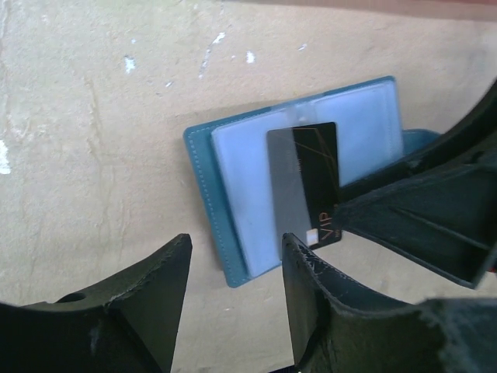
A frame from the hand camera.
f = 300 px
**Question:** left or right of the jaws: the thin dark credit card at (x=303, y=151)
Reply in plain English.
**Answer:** To center on the thin dark credit card at (x=303, y=151), the arm must translate right.

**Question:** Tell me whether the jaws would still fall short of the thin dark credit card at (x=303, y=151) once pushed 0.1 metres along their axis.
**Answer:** No.

